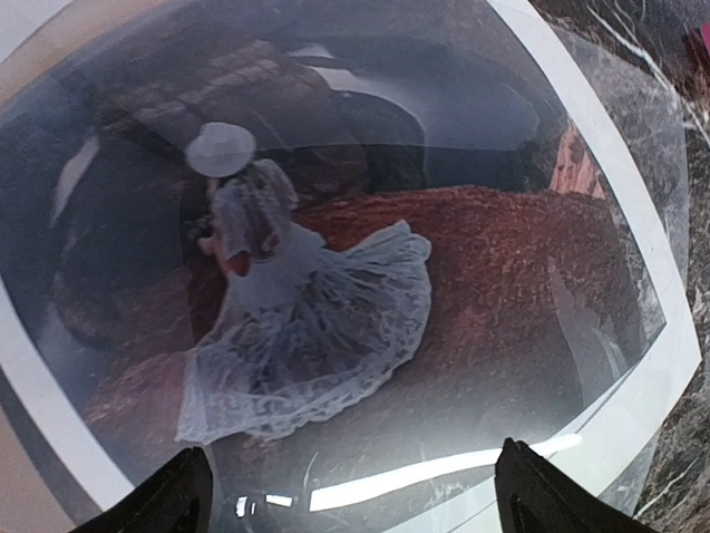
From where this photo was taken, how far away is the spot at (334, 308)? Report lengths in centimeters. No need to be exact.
roughly 13 cm
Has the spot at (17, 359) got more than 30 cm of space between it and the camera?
no
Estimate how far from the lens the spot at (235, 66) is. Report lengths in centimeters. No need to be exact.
roughly 13 cm
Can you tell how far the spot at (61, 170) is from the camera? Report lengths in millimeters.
roughly 119 mm
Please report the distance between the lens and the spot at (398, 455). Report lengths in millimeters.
roughly 136 mm
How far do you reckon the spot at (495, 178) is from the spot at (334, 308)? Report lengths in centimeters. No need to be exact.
roughly 8 cm
